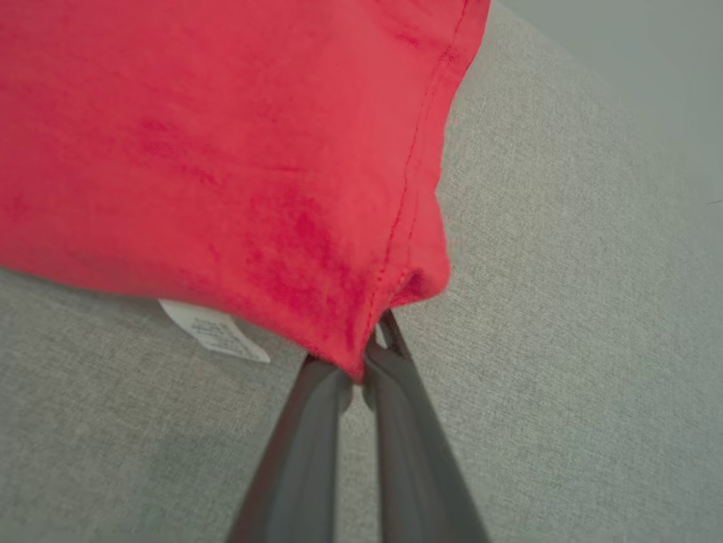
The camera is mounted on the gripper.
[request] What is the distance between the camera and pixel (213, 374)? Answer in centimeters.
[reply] 14.7 cm
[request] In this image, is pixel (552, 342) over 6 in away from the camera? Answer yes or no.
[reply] yes
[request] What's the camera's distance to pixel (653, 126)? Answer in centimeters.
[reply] 35.3 cm
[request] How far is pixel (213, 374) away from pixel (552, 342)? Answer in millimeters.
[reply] 180 mm
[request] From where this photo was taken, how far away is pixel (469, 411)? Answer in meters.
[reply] 0.185 m
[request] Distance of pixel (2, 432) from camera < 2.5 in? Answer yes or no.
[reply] no
